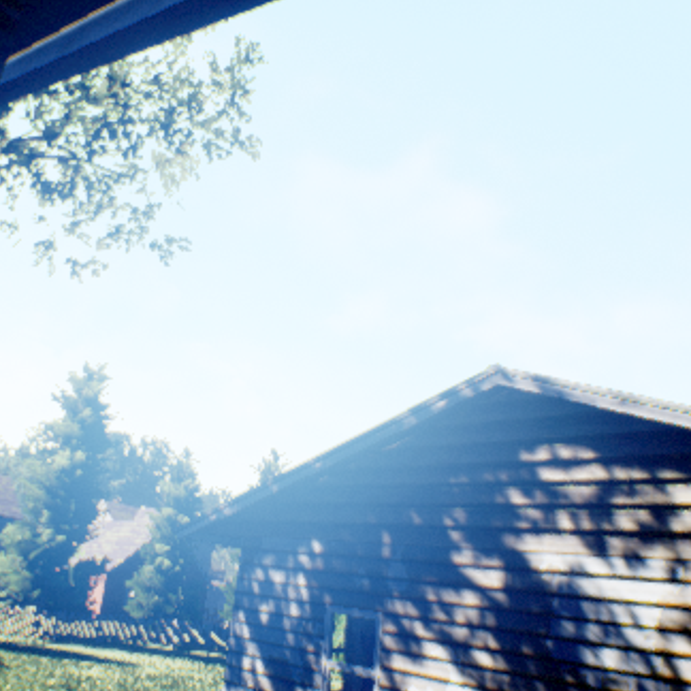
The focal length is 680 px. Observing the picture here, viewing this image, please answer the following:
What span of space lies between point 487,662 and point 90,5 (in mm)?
8654

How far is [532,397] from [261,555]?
17.3 feet

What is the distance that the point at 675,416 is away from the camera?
785 centimetres

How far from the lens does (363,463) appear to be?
10891 millimetres

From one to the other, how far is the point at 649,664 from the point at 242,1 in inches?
319

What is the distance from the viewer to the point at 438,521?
9764mm

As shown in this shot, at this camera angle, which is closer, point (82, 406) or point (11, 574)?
point (11, 574)

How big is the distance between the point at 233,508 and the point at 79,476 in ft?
80.1

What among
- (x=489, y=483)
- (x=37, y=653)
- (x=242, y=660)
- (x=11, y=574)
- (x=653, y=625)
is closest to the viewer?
(x=653, y=625)

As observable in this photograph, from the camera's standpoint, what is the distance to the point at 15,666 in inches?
846

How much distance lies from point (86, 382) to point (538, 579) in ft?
105

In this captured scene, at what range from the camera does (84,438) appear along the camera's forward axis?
34504 millimetres

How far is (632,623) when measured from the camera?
26.0 feet

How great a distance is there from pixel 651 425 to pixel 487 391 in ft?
6.27

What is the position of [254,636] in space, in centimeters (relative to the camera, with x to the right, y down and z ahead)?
(-154, 476, 1114)

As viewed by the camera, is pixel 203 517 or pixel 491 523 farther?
pixel 203 517

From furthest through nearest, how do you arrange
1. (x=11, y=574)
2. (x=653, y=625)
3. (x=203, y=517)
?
1. (x=11, y=574)
2. (x=203, y=517)
3. (x=653, y=625)

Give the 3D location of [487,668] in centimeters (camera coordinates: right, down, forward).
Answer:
(165, 392, 871)

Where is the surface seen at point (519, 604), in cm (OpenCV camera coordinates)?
(203, 314, 873)

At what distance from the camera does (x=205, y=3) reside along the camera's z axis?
164cm

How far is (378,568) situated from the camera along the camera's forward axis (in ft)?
33.2

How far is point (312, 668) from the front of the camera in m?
10.3

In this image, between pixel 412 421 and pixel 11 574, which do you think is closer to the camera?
pixel 412 421
